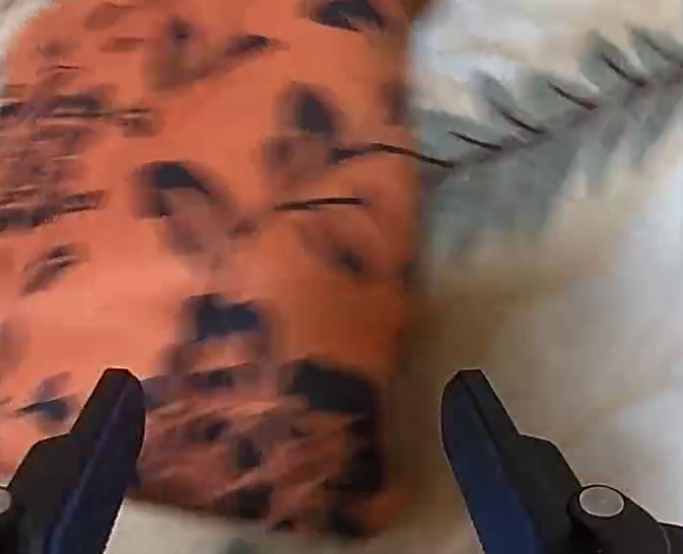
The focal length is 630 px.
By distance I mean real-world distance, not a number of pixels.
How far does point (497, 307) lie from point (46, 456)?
12.2cm

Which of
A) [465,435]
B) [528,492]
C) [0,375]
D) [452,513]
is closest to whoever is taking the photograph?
[528,492]

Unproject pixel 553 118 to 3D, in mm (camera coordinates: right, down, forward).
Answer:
(66, -47, 181)

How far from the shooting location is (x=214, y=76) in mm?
174

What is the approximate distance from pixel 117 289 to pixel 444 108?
121 mm

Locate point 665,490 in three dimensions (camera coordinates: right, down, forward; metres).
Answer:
(0.077, 0.052, 0.128)

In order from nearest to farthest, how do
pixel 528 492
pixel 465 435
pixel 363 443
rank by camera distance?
pixel 528 492 < pixel 465 435 < pixel 363 443

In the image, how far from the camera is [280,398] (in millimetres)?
132

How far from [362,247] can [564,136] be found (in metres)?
0.079

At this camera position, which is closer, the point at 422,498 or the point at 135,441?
the point at 135,441

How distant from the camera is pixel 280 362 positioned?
13.4 cm

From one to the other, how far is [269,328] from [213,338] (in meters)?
0.015

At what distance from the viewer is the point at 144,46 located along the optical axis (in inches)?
8.28

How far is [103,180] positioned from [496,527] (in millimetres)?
161

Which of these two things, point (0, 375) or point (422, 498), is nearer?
point (422, 498)

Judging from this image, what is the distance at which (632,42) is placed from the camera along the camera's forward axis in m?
0.175

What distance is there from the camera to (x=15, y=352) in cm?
18.9

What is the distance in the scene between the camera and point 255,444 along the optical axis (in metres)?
0.132

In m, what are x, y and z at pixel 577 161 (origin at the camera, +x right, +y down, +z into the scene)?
(0.070, -0.032, 0.172)

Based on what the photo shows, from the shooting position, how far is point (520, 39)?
7.79 inches

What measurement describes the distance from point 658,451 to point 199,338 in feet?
0.372

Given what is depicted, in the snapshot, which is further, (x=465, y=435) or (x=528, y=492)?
(x=465, y=435)

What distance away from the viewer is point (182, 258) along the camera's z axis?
0.487 ft
